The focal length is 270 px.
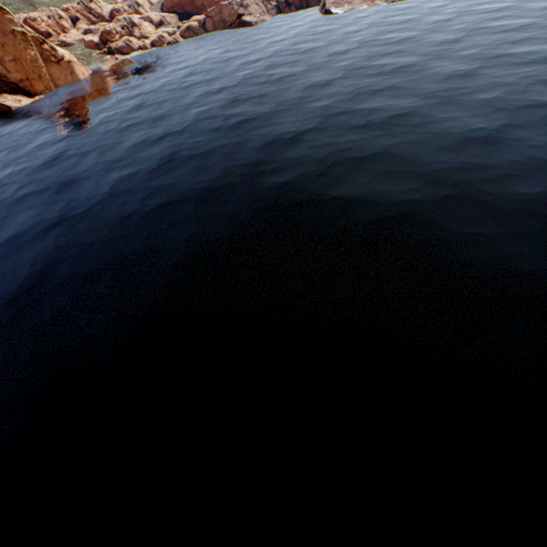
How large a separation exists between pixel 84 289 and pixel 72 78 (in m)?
91.0

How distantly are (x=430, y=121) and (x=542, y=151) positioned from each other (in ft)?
36.1

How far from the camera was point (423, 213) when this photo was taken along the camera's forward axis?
20.9 metres

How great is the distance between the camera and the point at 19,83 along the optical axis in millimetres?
69875

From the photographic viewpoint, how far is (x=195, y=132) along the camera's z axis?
38.8 metres

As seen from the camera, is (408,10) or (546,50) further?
(408,10)

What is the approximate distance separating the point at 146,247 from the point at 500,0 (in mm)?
105125

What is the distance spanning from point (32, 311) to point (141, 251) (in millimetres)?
8486

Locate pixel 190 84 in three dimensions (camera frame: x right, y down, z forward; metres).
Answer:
(-17.51, -39.78, 57.47)

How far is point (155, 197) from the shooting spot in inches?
1113

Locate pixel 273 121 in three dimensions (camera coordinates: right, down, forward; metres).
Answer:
(0.06, -20.68, 37.28)

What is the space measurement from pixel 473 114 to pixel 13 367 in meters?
46.7

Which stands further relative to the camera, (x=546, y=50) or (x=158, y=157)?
(x=546, y=50)

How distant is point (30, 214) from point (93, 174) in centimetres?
841

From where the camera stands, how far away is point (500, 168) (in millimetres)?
23156

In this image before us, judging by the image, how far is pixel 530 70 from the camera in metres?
36.2

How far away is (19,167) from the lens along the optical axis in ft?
131

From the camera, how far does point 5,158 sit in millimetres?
43188

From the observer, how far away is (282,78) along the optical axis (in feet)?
166

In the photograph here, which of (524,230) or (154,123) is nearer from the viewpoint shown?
(524,230)

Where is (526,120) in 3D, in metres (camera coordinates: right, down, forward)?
(25.81, -15.63, 27.86)

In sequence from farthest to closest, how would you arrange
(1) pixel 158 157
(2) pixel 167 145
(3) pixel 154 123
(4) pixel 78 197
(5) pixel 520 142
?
(3) pixel 154 123, (2) pixel 167 145, (1) pixel 158 157, (4) pixel 78 197, (5) pixel 520 142

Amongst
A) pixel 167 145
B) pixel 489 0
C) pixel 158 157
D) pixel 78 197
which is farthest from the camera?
pixel 489 0
